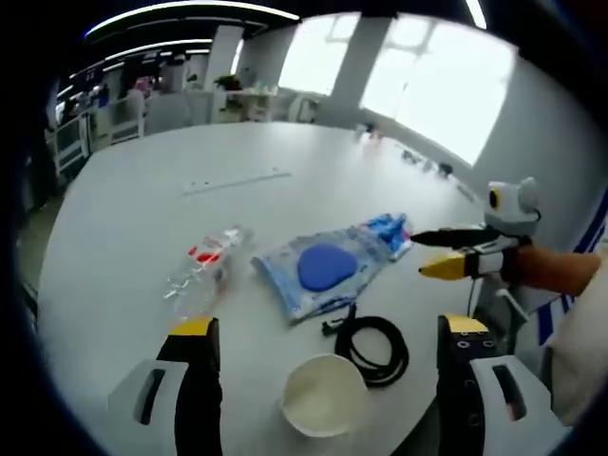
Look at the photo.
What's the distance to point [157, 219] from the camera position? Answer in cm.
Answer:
Approx. 28.5 centimetres
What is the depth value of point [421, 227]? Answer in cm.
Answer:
Approx. 53.0 centimetres
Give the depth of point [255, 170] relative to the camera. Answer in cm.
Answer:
Approx. 50.6 centimetres
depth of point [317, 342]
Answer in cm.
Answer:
Approx. 22.9 centimetres
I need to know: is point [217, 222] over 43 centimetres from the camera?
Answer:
No
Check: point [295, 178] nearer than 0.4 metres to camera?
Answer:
No
